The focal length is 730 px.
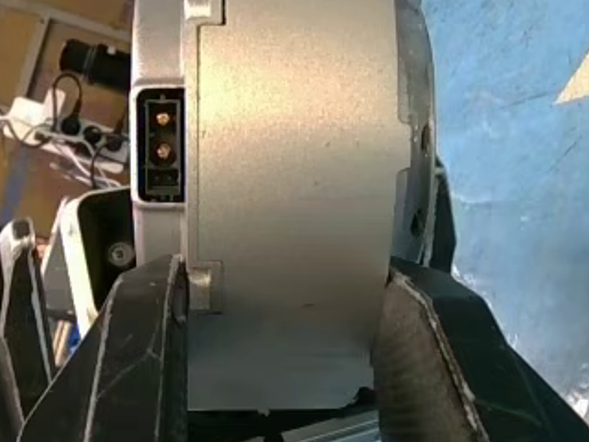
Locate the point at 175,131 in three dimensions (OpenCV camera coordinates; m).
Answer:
(-0.016, -0.012, 0.094)

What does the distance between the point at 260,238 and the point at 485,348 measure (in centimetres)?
2.9

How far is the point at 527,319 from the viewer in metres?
0.242

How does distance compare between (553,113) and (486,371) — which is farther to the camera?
(553,113)

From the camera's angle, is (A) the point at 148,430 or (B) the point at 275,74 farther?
(B) the point at 275,74

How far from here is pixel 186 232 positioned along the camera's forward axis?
0.091 m

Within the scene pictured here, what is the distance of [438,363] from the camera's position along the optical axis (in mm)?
75

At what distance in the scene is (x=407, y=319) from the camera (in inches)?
3.40

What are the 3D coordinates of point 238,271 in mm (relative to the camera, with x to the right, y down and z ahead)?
(-7, 6, 92)

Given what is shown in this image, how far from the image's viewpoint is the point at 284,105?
90mm

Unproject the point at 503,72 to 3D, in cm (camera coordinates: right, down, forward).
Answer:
(8.3, -6.0, 30.7)

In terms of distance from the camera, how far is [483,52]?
12.93 inches

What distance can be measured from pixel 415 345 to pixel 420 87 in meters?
0.038

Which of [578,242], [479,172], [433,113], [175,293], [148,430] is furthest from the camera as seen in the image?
[479,172]

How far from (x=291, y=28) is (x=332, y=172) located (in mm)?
19

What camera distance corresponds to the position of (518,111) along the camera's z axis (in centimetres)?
28.6

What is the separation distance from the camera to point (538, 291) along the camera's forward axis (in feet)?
0.792

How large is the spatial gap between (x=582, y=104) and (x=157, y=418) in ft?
0.722

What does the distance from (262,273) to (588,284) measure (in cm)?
15.5

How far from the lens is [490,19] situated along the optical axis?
1.093 feet

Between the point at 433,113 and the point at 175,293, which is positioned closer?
the point at 175,293

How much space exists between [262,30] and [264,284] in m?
0.032

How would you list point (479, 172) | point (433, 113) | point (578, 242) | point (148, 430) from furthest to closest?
1. point (479, 172)
2. point (578, 242)
3. point (433, 113)
4. point (148, 430)
